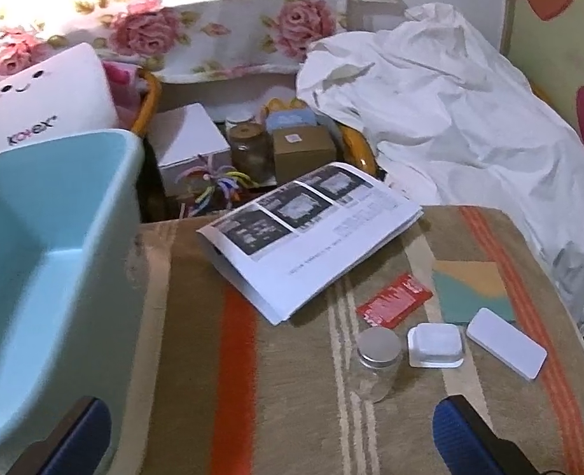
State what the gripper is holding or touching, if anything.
Nothing.
What distance is point <201, 374> from the camera at? Use centimeters.
32.3
What's the camera depth reading for the point seen at <40, 100>? Use centimeters.
64.0
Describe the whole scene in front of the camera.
A table covered with a brown and red striped cloth holds an open booklet or sheet of printed paper, a small clear container with a greyish top, and a few small flat items in red, white, and green and tan. A large light blue tub stands on the left. Behind the table are some boxes, crumpled white fabric and a floral-patterned cloth.
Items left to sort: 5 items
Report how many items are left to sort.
5 items.
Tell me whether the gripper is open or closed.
Open.
